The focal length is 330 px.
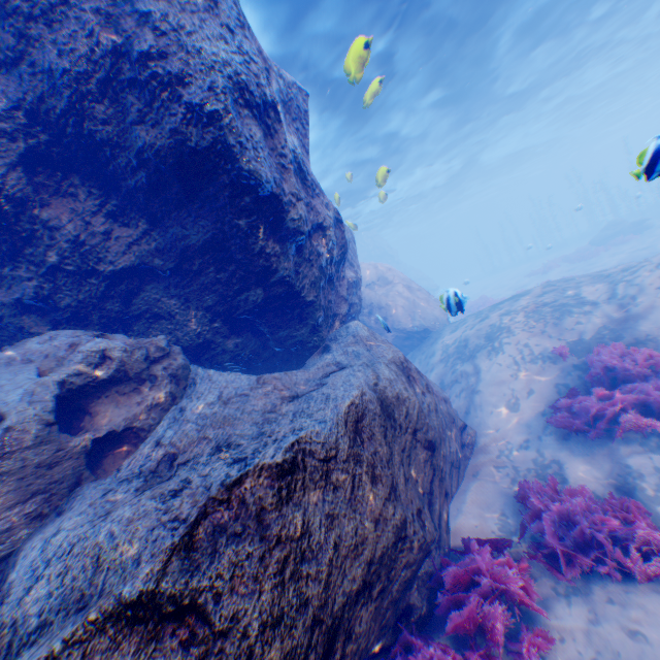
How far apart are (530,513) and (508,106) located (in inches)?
1130

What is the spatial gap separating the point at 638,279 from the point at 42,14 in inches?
455

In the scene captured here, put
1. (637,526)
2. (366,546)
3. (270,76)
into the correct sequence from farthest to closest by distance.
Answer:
1. (270,76)
2. (637,526)
3. (366,546)

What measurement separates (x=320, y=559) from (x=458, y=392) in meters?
7.56

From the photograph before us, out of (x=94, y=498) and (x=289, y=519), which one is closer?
(x=289, y=519)

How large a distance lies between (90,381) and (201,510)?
2.78 metres

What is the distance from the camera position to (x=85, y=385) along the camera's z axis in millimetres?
4086

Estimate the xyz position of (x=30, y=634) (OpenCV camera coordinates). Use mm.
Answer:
(-1733, 1763, 1909)

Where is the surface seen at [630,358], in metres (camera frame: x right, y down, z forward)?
(5.73, 0.54, 6.29)

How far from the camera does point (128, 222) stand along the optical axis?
4672mm

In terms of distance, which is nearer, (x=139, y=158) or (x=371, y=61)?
(x=139, y=158)

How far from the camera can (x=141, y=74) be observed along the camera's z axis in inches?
146

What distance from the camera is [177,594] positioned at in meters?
2.03

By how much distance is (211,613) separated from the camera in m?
2.06

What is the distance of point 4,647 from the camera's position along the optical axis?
6.31 feet

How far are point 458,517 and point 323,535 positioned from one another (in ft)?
13.4

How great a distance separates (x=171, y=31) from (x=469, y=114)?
80.4ft

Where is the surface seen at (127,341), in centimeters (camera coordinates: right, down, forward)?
(-295, 17, 480)

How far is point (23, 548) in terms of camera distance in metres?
2.98

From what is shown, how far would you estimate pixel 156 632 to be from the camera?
194 cm

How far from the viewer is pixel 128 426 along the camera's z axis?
13.9 ft

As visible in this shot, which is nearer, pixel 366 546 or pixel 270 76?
pixel 366 546

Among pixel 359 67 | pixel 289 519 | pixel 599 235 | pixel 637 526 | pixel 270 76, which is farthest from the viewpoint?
pixel 599 235
